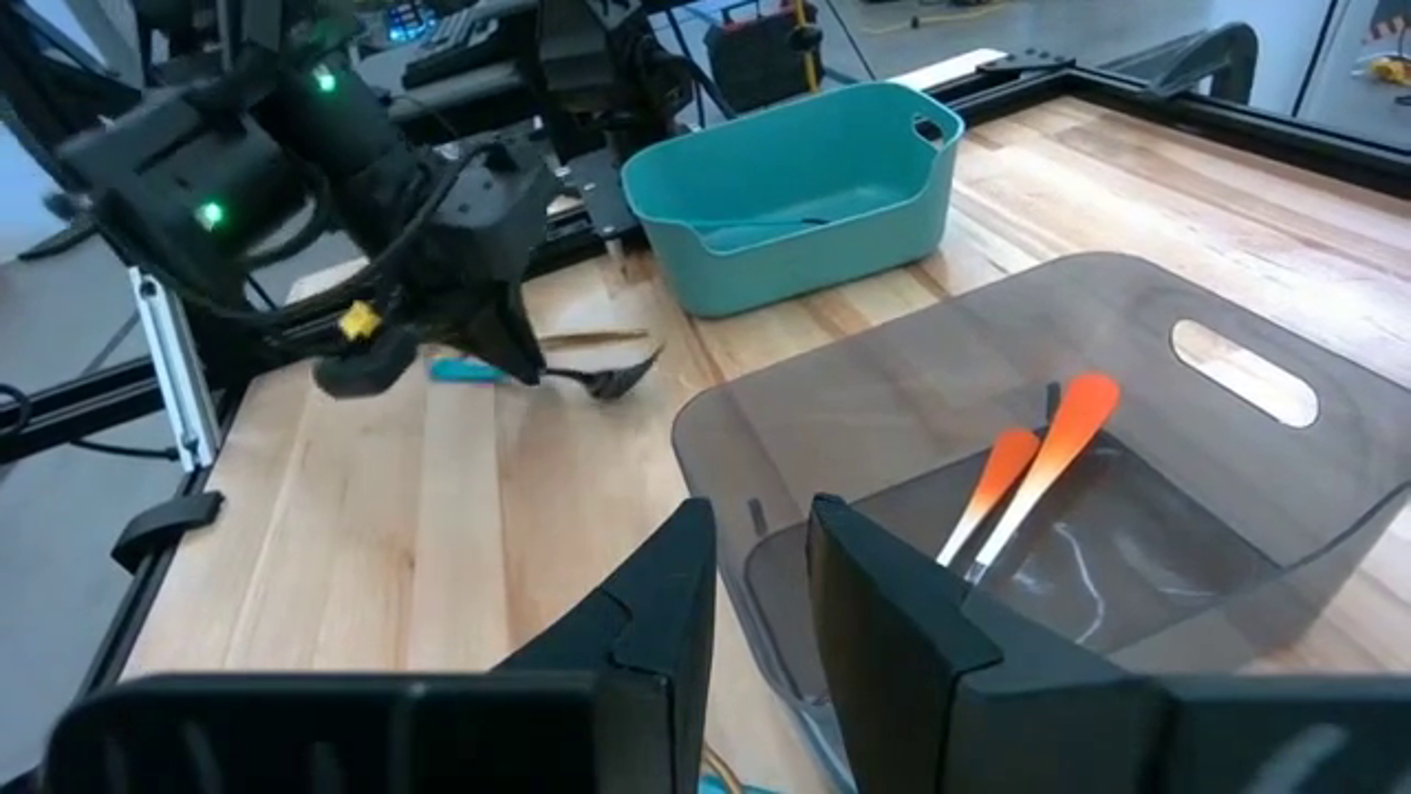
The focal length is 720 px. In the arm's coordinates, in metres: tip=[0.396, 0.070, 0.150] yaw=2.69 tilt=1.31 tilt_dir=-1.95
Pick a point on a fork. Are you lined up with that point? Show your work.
Fork: at (607, 380)
Where the gripper would land if lowered straight down: below the picture
Error right in the picture ≈ -0.106 m
Error up in the picture ≈ 0.273 m
Picture right, in the arm's axes = (cos(yaw), sin(yaw)) = (cos(2.69), sin(2.69)) = (-0.900, 0.436)
Picture up, in the arm's axes = (-sin(yaw), cos(yaw)) = (-0.436, -0.900)
Move = error right × picture right + error up × picture up = -0.106 × (-0.900, 0.436) + 0.273 × (-0.436, -0.900) = (-0.024, -0.292) m
Target = tip + move = (0.396, 0.070) + (-0.024, -0.292) = (0.372, -0.222) m
Distance to move = √((-0.024)² + (-0.292)²) = 0.293 m
Lined up (within 0.02 m)? 0.293 ≥ 0.02, so no
